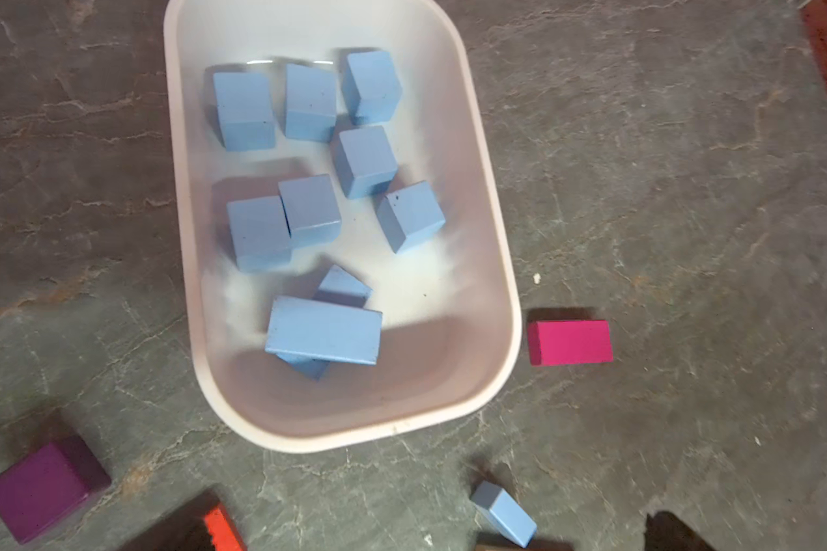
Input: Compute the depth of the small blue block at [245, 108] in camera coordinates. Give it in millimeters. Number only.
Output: 254
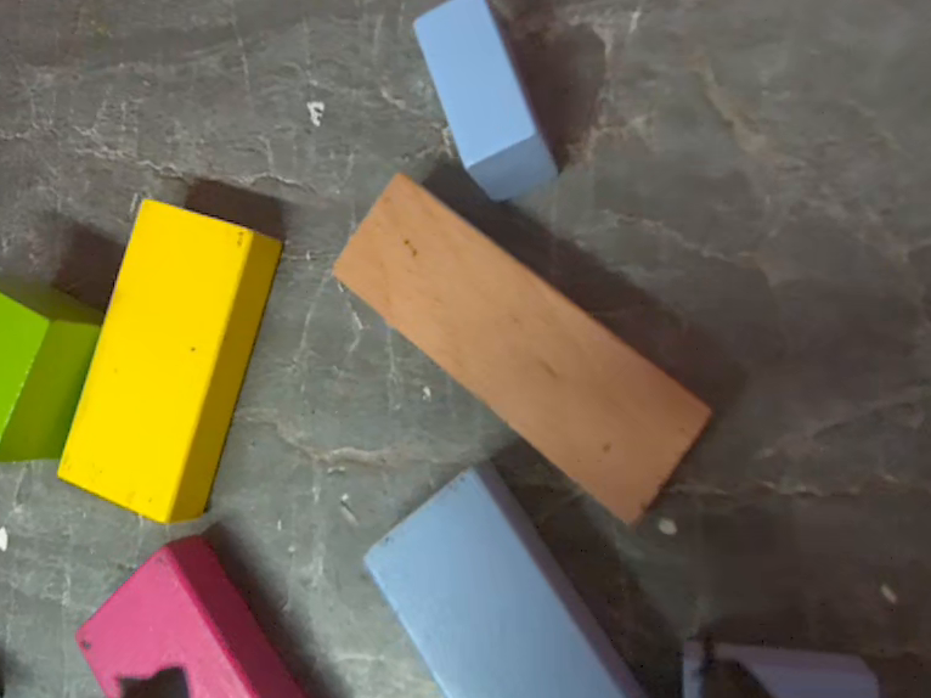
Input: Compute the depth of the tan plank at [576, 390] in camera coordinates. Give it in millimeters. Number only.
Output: 151
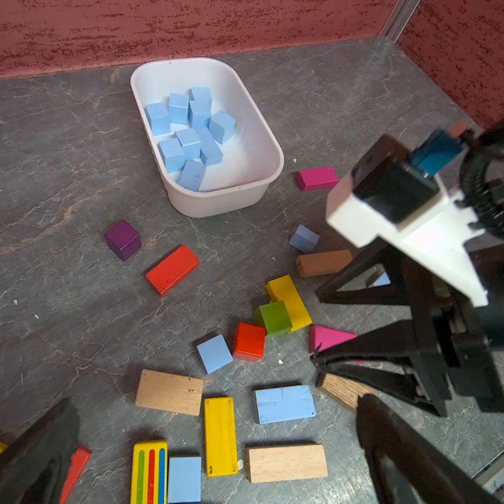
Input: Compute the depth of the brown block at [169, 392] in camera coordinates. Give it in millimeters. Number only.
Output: 263
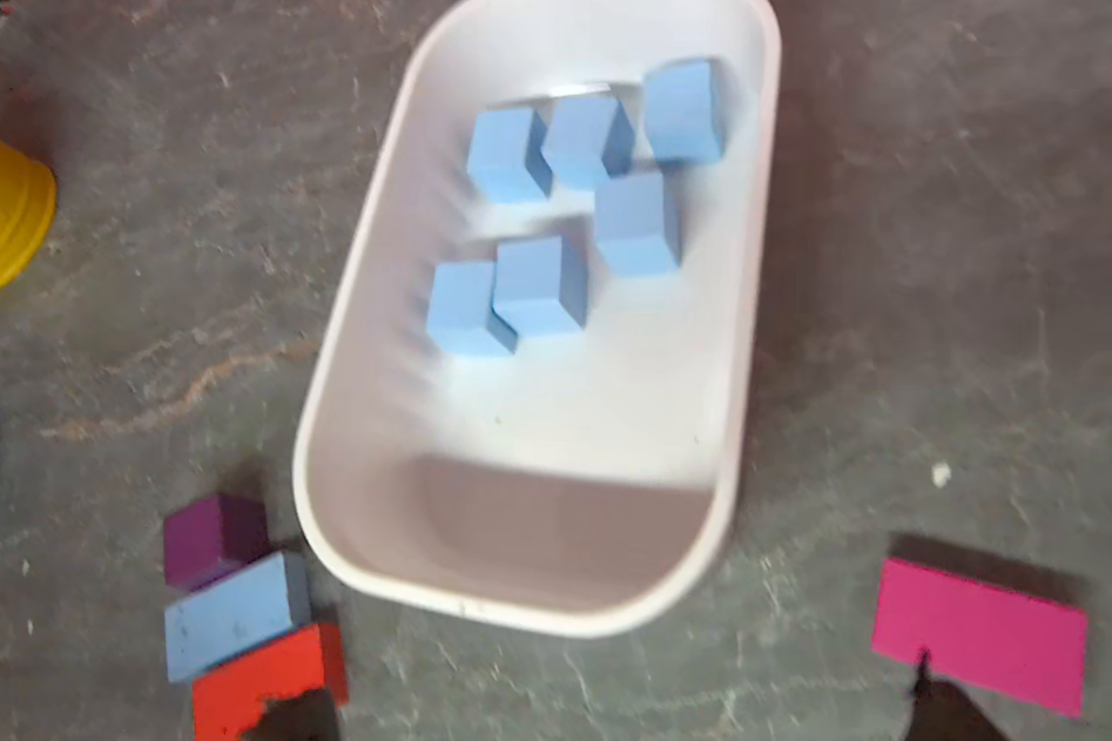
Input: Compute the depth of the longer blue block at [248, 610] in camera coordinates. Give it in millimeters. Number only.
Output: 329
